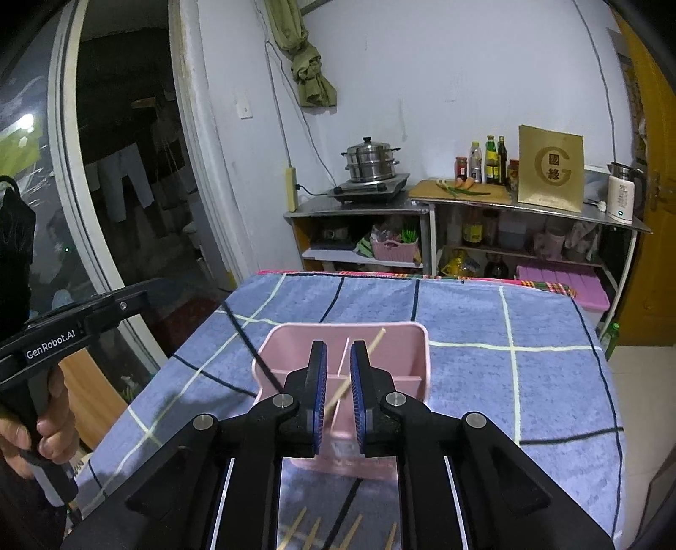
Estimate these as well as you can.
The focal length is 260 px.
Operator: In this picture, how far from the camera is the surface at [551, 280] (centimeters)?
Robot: It's about 94.7cm away.
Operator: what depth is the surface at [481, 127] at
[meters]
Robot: Around 1.019m.
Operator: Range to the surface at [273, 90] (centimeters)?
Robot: Approximately 107.7cm.
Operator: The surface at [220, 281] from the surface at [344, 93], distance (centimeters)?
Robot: Just about 166.5cm.
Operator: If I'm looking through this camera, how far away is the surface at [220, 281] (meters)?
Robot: Close to 1.981m.
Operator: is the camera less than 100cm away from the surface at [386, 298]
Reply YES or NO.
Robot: YES.
